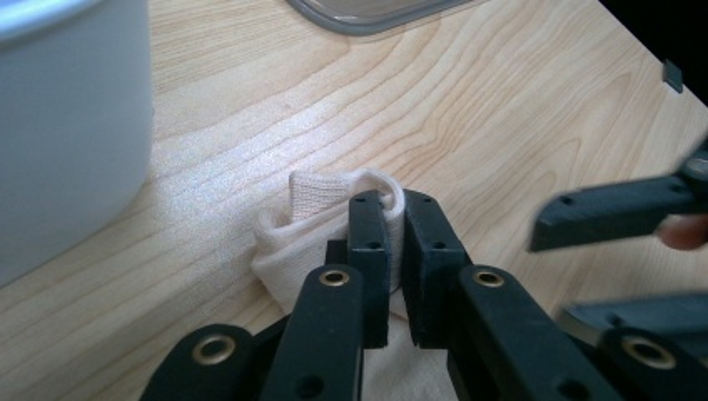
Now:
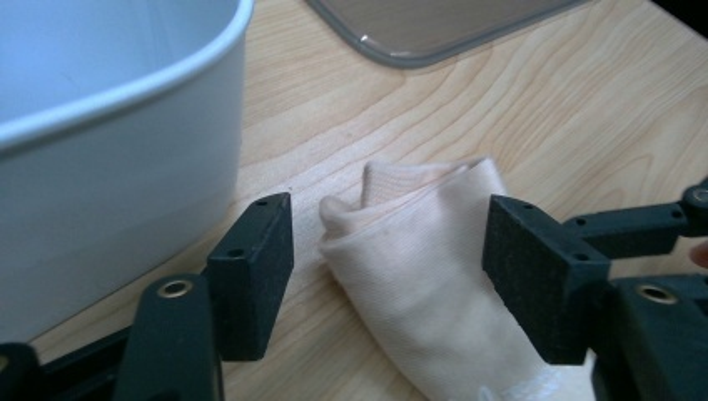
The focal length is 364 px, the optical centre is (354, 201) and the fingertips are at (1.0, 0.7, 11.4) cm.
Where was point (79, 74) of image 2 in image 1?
out of view
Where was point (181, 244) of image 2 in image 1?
[88, 232]
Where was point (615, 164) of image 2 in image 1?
[549, 146]
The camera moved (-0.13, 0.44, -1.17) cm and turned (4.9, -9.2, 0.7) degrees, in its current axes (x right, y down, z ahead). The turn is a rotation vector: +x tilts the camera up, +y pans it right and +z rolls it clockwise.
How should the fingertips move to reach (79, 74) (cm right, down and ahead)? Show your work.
Same point in image 1: out of view, so can't triangulate
Depth by eye ≈ 12.6 cm
Right of the camera = (x - centre x) * depth / focal length = (79 - 354) * 12.6 / 364 = -9.5 cm
Down from the camera = (y - centre y) * depth / focal length = (74 - 201) * 12.6 / 364 = -4.4 cm
From the fingertips = (right, down, depth) - fingertips = (-9.5, -4.4, 12.6) - (1.0, 0.7, 11.4) = (-10.5, -5.1, 1.2) cm
Between the fingers? no
